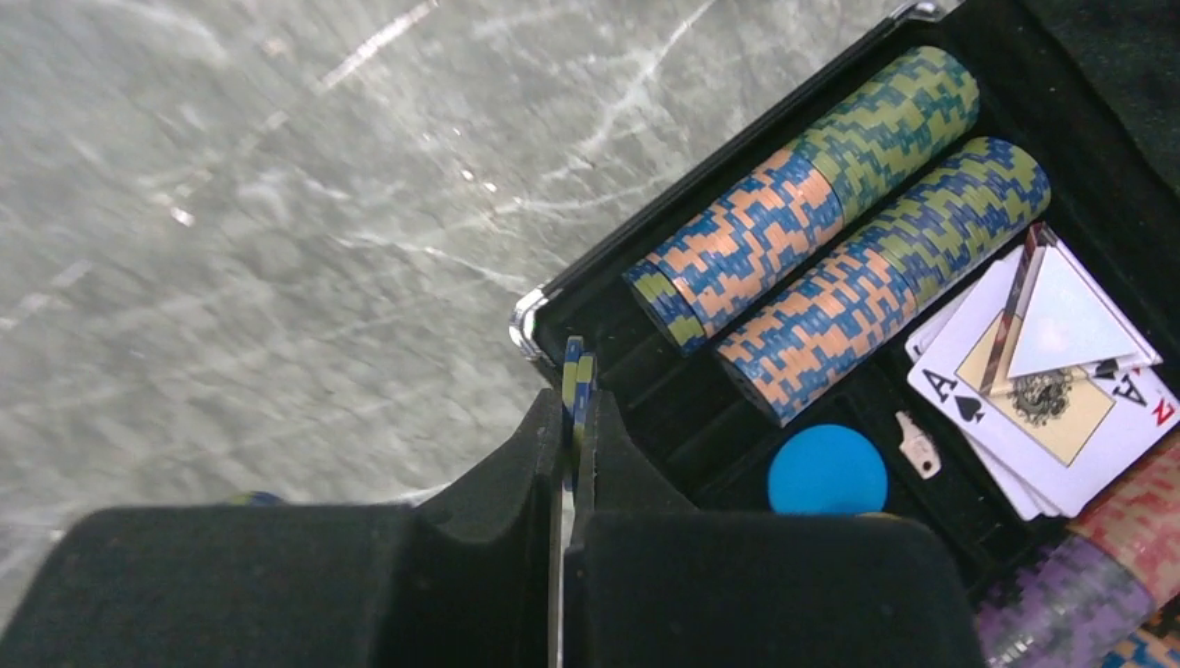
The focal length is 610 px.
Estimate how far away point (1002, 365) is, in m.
0.23
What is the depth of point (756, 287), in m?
0.22
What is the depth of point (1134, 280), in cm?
22.6
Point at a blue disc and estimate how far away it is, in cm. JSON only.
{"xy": [830, 479], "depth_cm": 24.7}
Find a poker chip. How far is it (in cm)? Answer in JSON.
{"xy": [830, 174], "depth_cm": 21.6}
